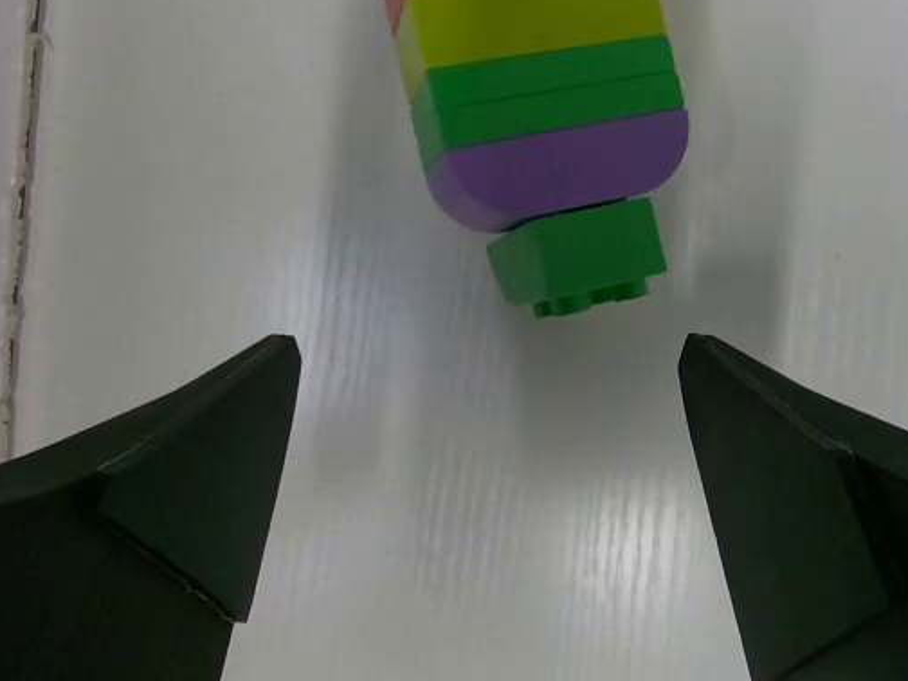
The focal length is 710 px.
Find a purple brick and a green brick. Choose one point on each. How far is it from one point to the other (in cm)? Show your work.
Purple brick: at (492, 186), depth: about 16.7 cm
Green brick: at (568, 262), depth: about 17.1 cm
Difference in the image plane: about 2.5 cm
Depth difference = 17.1 - 16.7 = 0.4 cm
Distance = sqrt(difference in the image plane^2 + depth difference^2) = sqrt(2.5^2 + 0.4^2) = 2.5 cm
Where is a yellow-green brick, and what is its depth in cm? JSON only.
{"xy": [456, 24], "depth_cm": 16.6}
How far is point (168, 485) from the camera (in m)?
0.09
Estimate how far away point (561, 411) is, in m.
0.22
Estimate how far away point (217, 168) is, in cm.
23.4
